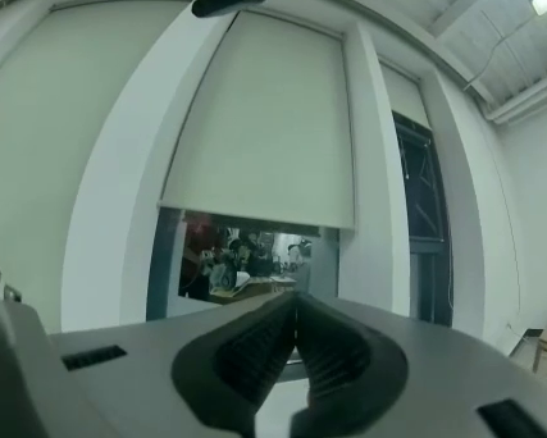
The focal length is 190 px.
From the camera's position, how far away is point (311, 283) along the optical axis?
3.613ft

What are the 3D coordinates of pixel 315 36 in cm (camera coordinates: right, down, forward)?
(25.7, -128.1, 98.7)

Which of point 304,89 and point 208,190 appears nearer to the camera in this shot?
point 208,190

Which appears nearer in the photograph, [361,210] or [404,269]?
[404,269]

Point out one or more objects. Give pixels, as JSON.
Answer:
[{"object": "window", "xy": [246, 265]}]

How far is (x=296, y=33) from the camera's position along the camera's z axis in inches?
37.28

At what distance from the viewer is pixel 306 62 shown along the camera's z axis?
0.91 m

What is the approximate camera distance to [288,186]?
75.3 centimetres

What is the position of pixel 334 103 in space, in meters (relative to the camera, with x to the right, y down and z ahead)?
(0.323, -0.630, 0.896)

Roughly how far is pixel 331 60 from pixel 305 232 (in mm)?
1123

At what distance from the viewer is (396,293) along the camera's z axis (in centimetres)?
57.2

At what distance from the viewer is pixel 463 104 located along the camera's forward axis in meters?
1.09

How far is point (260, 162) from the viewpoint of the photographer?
2.443ft

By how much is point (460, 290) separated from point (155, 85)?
189.2 cm

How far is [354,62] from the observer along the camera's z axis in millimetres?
890

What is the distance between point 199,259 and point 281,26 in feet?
5.05

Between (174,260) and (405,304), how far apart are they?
1.02 m
